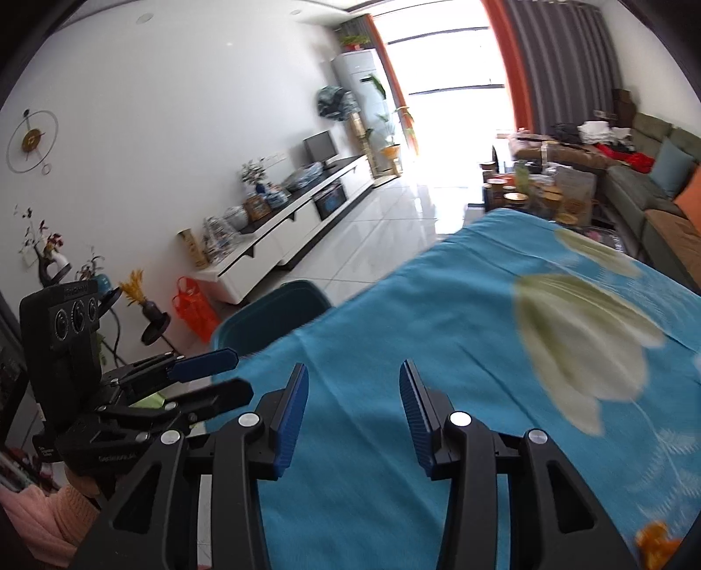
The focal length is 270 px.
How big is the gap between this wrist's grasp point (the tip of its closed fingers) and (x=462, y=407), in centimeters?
7.8

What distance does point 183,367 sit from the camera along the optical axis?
164 mm

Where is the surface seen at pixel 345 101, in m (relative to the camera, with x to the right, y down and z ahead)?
(-0.081, -2.132, 2.260)

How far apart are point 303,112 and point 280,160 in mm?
678

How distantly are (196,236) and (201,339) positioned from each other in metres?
0.68

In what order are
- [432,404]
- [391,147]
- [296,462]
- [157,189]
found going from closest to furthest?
[432,404] → [296,462] → [157,189] → [391,147]

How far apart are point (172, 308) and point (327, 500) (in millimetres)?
1716

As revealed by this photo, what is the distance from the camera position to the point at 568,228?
0.58 meters

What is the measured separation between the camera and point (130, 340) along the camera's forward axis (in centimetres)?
119.0

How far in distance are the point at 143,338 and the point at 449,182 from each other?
280.5 cm

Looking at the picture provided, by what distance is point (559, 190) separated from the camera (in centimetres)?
65.1

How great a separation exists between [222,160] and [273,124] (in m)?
0.65

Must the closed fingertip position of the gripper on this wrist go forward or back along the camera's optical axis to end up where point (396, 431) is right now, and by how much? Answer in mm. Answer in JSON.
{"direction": "forward", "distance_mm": 25}

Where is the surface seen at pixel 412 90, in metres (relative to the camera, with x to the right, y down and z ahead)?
(0.805, -2.893, 2.740)

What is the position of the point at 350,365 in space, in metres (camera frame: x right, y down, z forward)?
(-0.002, 0.047, 0.206)

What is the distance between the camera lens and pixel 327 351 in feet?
0.73

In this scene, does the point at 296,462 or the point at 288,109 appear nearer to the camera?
the point at 296,462

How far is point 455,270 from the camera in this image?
24.9 cm

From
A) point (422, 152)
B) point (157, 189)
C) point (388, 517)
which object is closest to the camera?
point (388, 517)

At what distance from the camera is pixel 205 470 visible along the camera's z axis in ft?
0.20

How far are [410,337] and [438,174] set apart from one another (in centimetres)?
292.2

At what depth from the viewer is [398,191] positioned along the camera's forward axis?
8.157 ft

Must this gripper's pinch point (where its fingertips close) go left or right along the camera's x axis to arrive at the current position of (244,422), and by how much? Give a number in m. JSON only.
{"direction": "left", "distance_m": 0.035}

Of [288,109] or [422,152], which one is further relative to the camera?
[422,152]

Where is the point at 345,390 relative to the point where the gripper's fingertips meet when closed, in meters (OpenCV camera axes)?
(-0.007, 0.026, 0.059)

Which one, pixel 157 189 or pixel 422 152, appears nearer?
pixel 157 189

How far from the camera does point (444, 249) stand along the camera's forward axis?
0.922 feet
